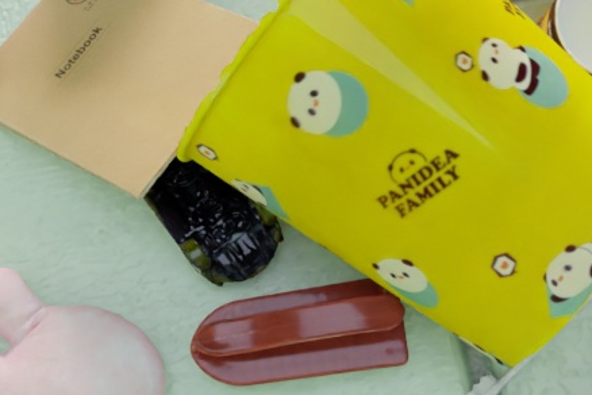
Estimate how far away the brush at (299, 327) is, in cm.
84.4
